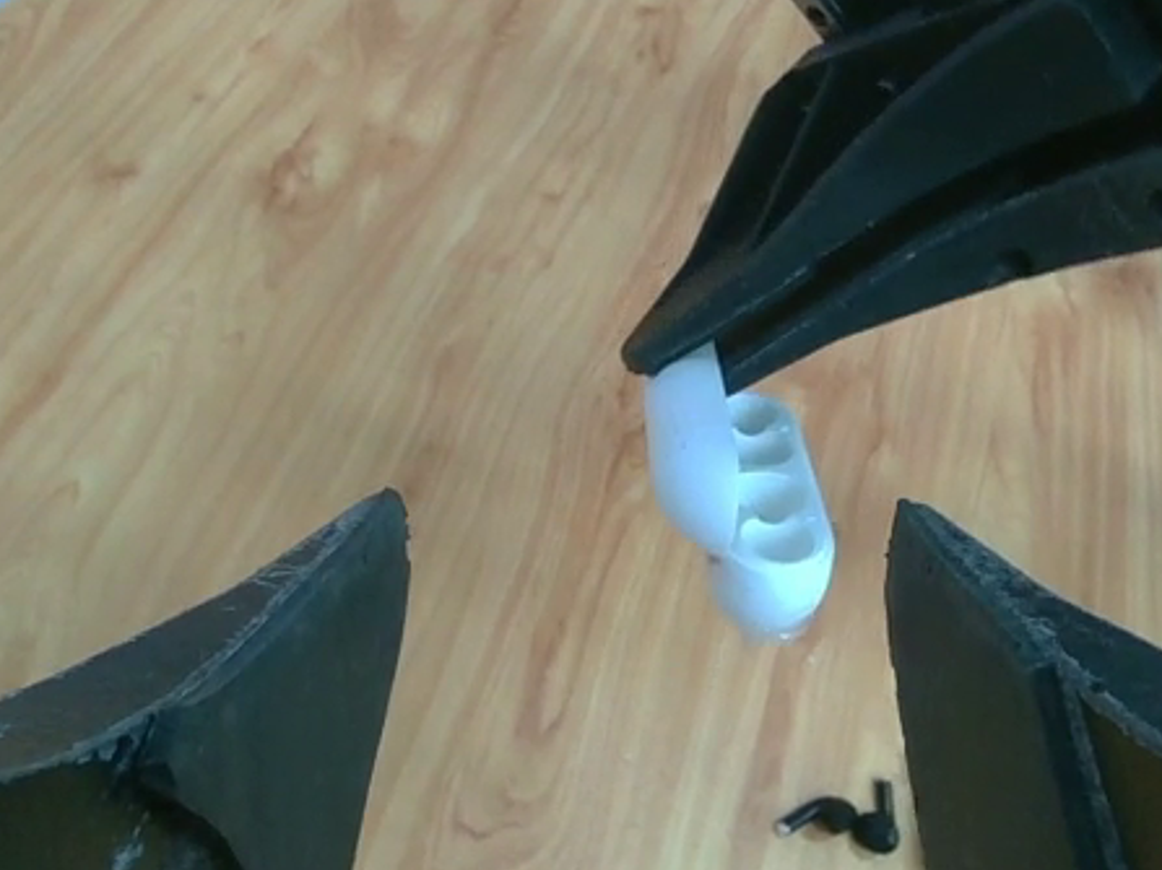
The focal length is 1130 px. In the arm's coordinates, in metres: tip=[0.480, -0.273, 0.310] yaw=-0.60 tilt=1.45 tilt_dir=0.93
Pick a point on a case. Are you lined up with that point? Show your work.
Case: at (744, 499)
Where the gripper would land if it went straight down: (398, 866)
Gap right in the picture ~ 0.040 m
Gap up in the picture ~ 0.038 m
Picture right, in the arm's axes = (cos(yaw), sin(yaw)) = (cos(-0.60), sin(-0.60)) = (0.825, -0.565)
Picture up, in the arm's axes = (-sin(yaw), cos(yaw)) = (0.565, 0.825)
Move = gap right * picture right + gap up * picture up = 0.040 * (0.825, -0.565) + 0.038 * (0.565, 0.825) = (0.054, 0.009) m
Goal = tip + move = (0.480, -0.273) + (0.054, 0.009) = (0.534, -0.264) m
Length of the move = sqrt(0.054**2 + 0.009**2) = 0.055 m
Lined up (within 0.02 m)? 0.055 >= 0.02, so no
